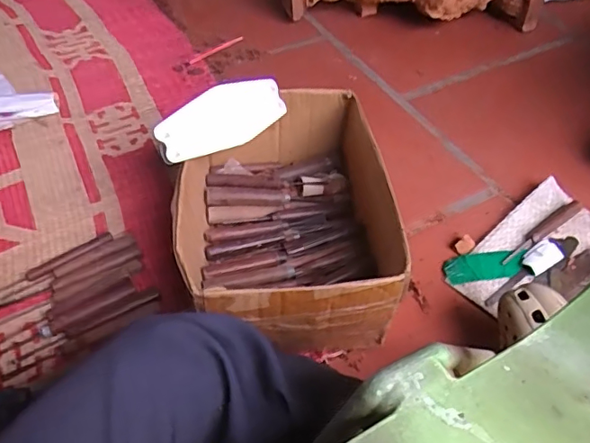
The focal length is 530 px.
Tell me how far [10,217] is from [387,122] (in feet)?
1.987

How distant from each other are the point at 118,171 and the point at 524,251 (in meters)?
0.613

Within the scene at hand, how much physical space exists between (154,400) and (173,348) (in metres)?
0.042

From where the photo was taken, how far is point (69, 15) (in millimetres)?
1078

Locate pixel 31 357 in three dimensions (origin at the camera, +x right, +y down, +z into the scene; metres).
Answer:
(-0.310, 0.159, 0.617)

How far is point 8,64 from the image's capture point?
1.005 meters

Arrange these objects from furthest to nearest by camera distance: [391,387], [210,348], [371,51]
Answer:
[371,51] → [210,348] → [391,387]

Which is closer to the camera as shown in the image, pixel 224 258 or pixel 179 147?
pixel 179 147

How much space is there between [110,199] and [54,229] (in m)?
0.088

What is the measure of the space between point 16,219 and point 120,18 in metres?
0.526

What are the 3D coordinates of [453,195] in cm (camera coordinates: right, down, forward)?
(24.8, -4.0, 82.0)

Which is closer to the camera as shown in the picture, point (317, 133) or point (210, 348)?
point (210, 348)

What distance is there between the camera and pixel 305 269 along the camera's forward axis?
2.243ft

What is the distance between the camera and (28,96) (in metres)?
0.873

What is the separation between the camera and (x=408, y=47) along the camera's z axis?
3.632 ft

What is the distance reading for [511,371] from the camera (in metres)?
0.379

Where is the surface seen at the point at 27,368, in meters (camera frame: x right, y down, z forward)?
(-0.309, 0.170, 0.608)

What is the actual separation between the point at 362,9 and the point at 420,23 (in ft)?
0.415

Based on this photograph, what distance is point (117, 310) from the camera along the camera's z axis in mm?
652

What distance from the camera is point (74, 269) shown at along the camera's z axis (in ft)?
2.269

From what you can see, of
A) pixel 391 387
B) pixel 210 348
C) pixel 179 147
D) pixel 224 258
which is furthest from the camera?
pixel 224 258

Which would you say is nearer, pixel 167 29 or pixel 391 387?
pixel 391 387

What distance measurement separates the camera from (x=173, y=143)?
620 mm
